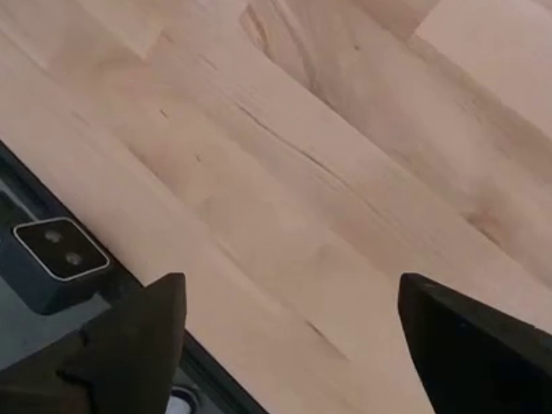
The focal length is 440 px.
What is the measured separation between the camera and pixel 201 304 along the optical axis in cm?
25.5

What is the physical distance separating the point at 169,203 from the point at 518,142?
0.601ft

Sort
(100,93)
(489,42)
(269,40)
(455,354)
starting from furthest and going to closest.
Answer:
(100,93) → (269,40) → (489,42) → (455,354)

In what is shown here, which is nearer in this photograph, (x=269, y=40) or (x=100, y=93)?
(x=269, y=40)

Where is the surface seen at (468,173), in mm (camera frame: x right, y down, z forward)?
(92, -16, 216)

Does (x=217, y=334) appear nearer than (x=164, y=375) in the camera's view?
No

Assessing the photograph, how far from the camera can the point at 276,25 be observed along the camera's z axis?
0.235 m

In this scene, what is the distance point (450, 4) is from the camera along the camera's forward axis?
0.702ft

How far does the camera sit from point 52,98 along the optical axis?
0.899 feet

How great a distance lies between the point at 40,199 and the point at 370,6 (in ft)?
0.751

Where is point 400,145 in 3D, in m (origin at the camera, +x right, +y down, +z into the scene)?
(0.061, -0.031, 0.223)

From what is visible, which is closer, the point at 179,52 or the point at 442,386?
the point at 442,386

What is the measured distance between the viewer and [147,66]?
256 millimetres

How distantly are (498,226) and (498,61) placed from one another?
77 millimetres

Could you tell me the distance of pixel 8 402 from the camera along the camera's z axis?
40mm

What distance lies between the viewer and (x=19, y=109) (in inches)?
11.06

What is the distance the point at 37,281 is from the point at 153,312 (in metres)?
0.171

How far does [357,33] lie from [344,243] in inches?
4.20

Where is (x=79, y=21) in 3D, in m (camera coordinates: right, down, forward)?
(-0.121, -0.114, 0.266)

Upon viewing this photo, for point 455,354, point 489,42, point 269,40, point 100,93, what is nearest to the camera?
point 455,354

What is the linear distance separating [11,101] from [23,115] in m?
0.014

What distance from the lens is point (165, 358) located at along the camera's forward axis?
8.7 centimetres

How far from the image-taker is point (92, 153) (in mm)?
269
